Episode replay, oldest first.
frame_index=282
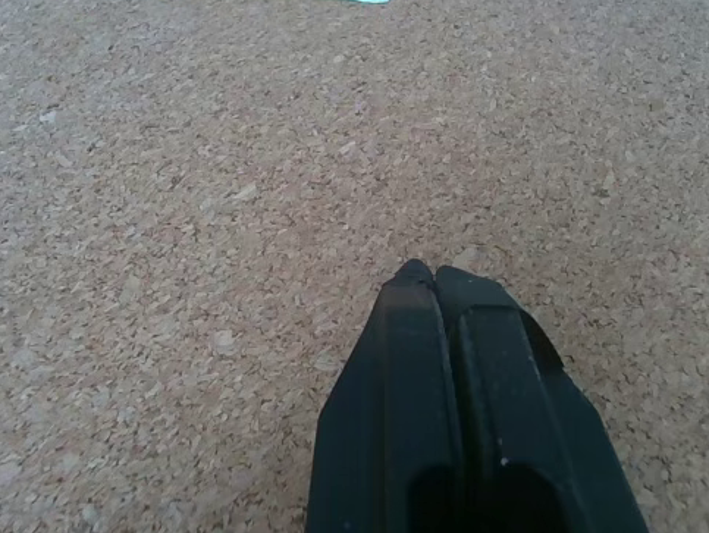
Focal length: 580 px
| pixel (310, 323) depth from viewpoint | 0.107 metres. |
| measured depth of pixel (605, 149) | 0.128 metres. |
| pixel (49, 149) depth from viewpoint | 0.141 metres. |
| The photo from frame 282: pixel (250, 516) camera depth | 0.088 metres. |
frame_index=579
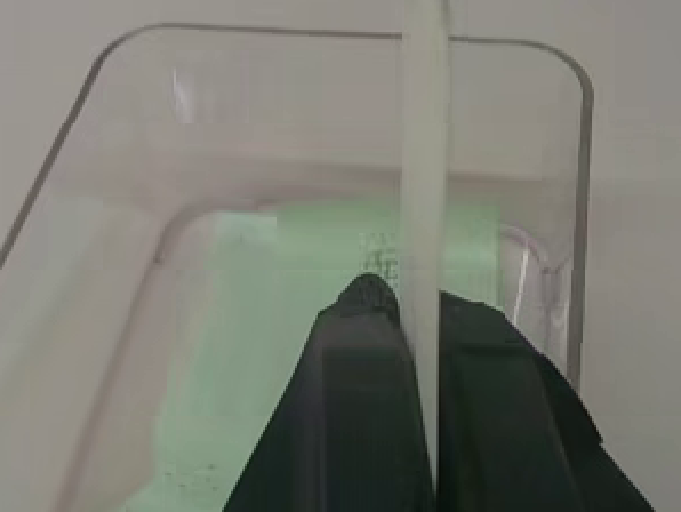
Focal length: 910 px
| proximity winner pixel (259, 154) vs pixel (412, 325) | Pixel (412, 325). |
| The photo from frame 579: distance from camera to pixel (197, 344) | 0.212 metres. |
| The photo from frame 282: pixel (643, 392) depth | 0.094 metres. |
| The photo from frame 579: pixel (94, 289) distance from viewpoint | 0.233 metres. |
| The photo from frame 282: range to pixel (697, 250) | 0.110 metres. |
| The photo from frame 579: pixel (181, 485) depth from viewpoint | 0.186 metres. |
